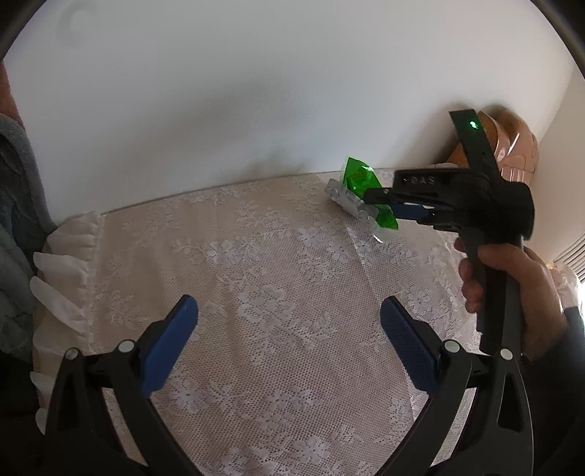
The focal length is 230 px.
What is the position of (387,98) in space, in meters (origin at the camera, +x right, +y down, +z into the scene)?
(0.135, -0.198, 0.257)

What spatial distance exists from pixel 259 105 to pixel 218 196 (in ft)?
0.40

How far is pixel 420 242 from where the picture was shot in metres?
0.28

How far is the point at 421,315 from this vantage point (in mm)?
218

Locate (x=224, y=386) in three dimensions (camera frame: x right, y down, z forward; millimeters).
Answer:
(-55, 121, 150)

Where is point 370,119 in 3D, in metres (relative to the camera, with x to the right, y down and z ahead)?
(0.114, -0.171, 0.283)

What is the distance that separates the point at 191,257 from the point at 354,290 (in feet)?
0.56

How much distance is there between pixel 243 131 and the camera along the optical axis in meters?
0.23

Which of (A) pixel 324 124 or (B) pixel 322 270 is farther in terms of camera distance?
(A) pixel 324 124

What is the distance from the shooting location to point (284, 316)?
19.7 cm

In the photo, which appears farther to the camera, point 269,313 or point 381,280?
point 381,280

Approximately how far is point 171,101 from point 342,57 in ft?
0.63

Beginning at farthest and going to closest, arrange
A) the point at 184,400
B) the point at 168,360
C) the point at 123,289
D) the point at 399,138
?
the point at 399,138, the point at 123,289, the point at 184,400, the point at 168,360

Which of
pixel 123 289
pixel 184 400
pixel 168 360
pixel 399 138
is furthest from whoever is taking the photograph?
pixel 399 138

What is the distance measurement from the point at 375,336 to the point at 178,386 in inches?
7.38

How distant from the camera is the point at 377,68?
0.21 metres

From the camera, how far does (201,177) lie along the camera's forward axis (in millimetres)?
261

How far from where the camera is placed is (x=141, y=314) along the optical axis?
16.6 cm

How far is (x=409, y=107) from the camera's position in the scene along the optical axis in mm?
280

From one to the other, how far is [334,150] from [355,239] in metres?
0.14

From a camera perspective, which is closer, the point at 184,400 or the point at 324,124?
the point at 184,400

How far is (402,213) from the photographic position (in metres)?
0.25

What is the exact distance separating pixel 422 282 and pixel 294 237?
170 millimetres
